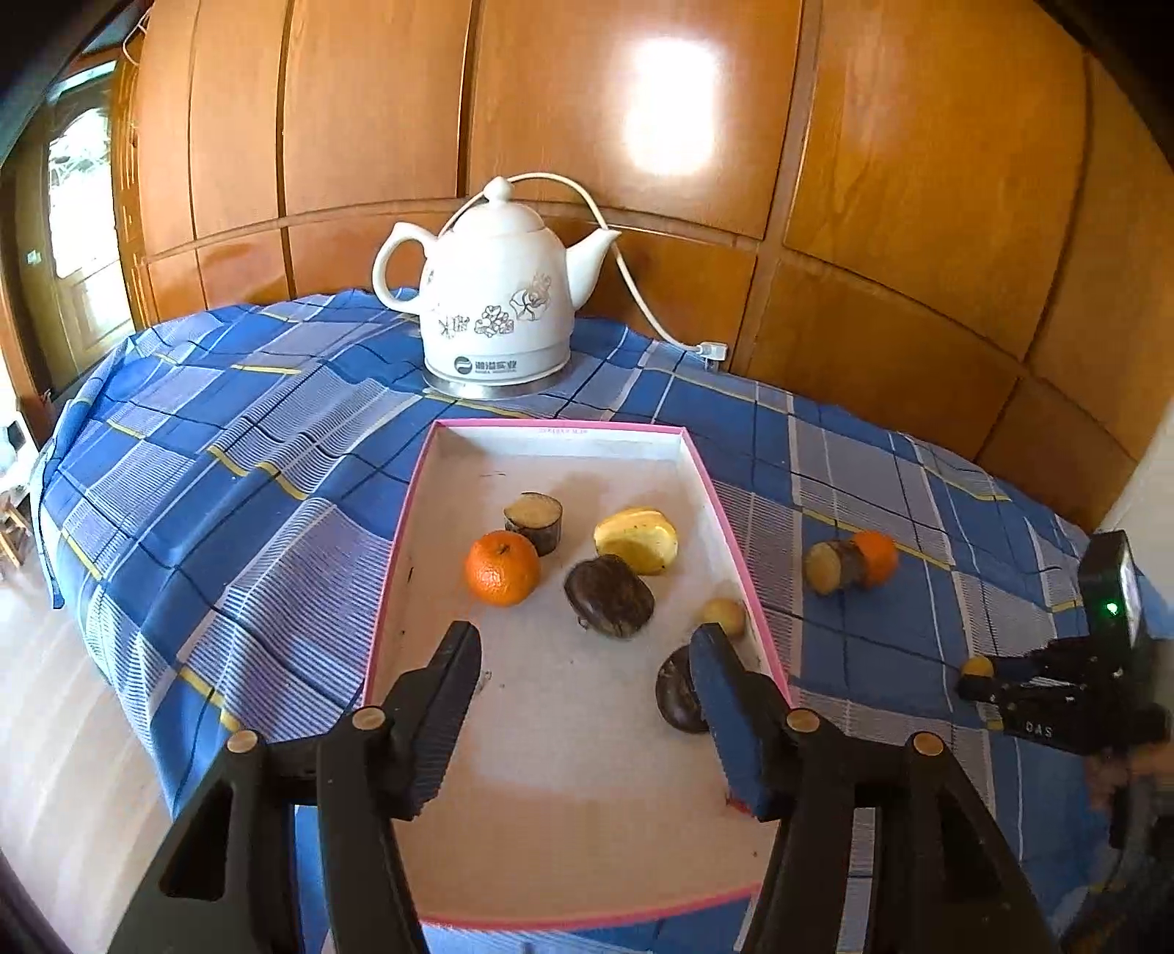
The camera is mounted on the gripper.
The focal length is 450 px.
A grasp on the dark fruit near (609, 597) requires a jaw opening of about 0.045 m.
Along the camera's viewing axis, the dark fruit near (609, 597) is 0.217 m out.
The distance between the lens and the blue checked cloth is 0.280 m.
